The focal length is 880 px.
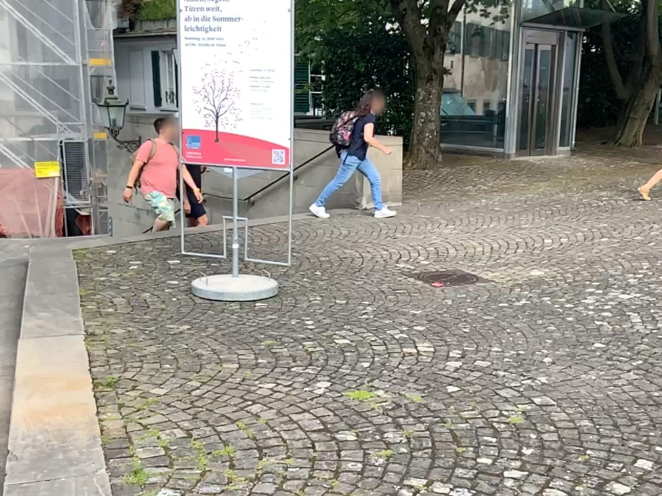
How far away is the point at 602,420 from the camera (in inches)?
161

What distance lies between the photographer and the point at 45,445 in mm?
3691

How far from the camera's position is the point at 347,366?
4870 millimetres

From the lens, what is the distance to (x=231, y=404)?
4.26 meters

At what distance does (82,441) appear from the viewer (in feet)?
12.3

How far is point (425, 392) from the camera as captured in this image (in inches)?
176
